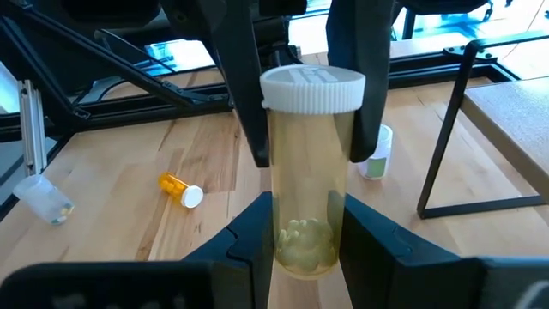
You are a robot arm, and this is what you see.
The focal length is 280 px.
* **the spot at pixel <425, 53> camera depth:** 498 millimeters
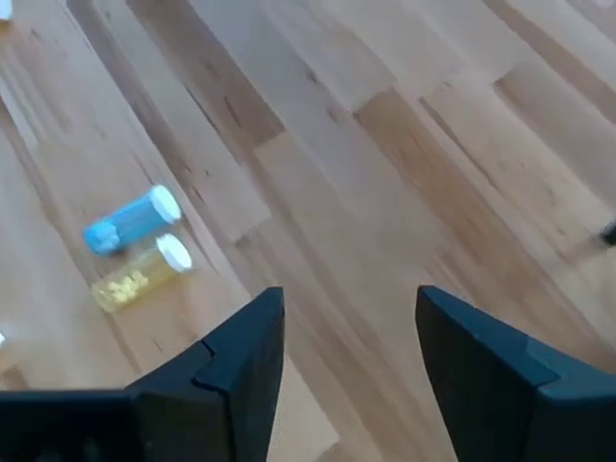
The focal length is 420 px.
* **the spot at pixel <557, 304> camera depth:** 255 millimeters
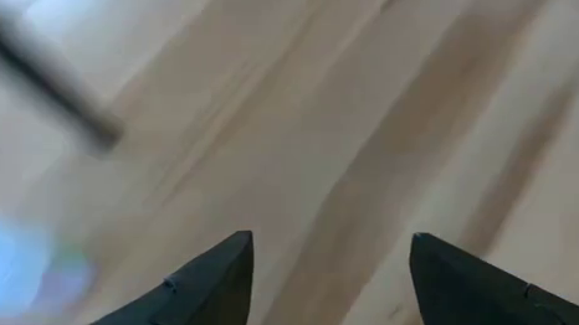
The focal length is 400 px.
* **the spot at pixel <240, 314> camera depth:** 89 millimeters
